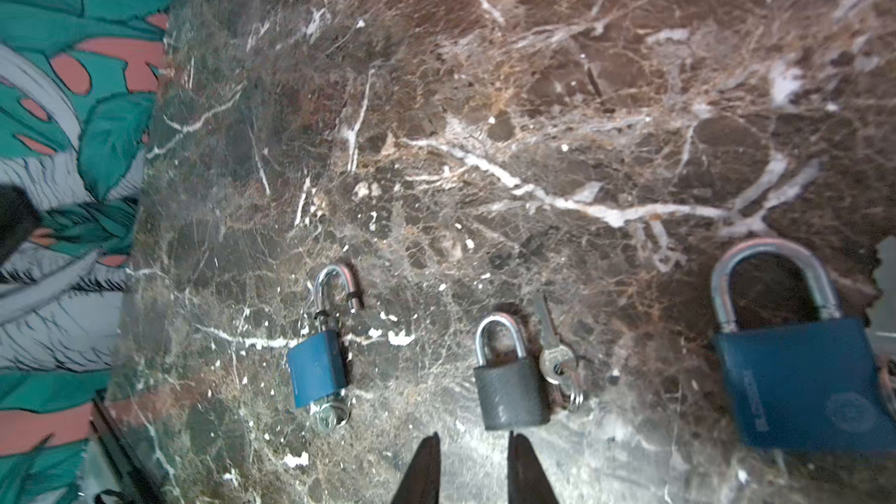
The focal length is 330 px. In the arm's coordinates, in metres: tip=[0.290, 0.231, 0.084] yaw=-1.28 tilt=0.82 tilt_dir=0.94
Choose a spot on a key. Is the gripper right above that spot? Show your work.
Key: pixel (559, 358)
Where the gripper would land: (544, 405)
Error right in the image ~ 0.005 m
Error up in the image ~ 0.018 m
Image right, in the arm's axes = (cos(yaw), sin(yaw)) = (cos(-1.28), sin(-1.28)) = (0.287, -0.958)
Image up, in the arm's axes = (-sin(yaw), cos(yaw)) = (0.958, 0.287)
Move = error right * image right + error up * image up = 0.005 * (0.287, -0.958) + 0.018 * (0.958, 0.287) = (0.019, 0.000) m
Goal = tip + move = (0.290, 0.231) + (0.019, 0.000) = (0.309, 0.231) m
Length of the move = sqrt(0.019**2 + 0.000**2) = 0.019 m
Lined up (within 0.02 m)? 0.019 < 0.02, so yes
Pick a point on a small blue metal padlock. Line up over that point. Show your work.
Small blue metal padlock: pixel (314, 360)
Where the gripper would land: (544, 405)
Error right in the image ~ -0.157 m
Error up in the image ~ 0.010 m
Image right, in the arm's axes = (cos(yaw), sin(yaw)) = (cos(-1.28), sin(-1.28)) = (0.287, -0.958)
Image up, in the arm's axes = (-sin(yaw), cos(yaw)) = (0.958, 0.287)
Move = error right * image right + error up * image up = -0.157 * (0.287, -0.958) + 0.010 * (0.958, 0.287) = (-0.035, 0.153) m
Goal = tip + move = (0.290, 0.231) + (-0.035, 0.153) = (0.255, 0.384) m
Length of the move = sqrt((-0.035)**2 + 0.153**2) = 0.157 m
Lined up before moving (within 0.02 m)? 0.157 >= 0.02, so no
